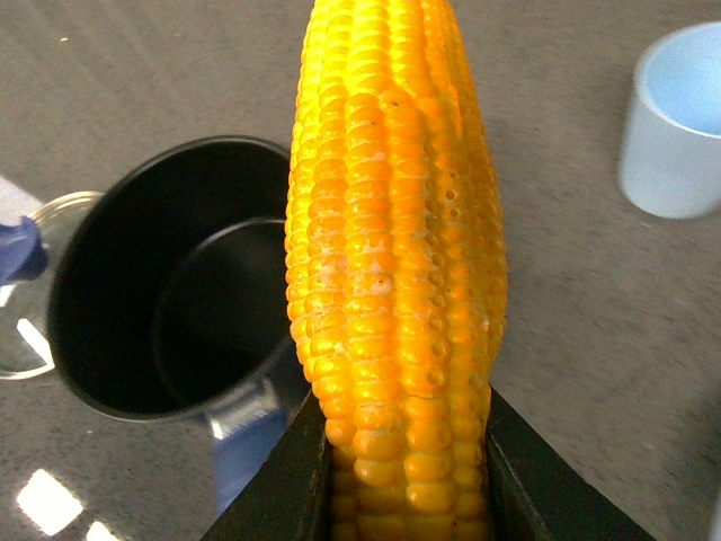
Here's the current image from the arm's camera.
- depth of the surface at (140, 292): 12.2 inches
- viewer distance to the surface at (690, 134): 8.3 inches
- camera depth of the surface at (132, 37): 20.1 inches
- depth order the surface at (250, 213) vs the surface at (359, 69) - farther: The surface at (250, 213)
- depth of the surface at (55, 469): 11.6 inches
- camera-to-surface at (105, 494) distance: 11.0 inches
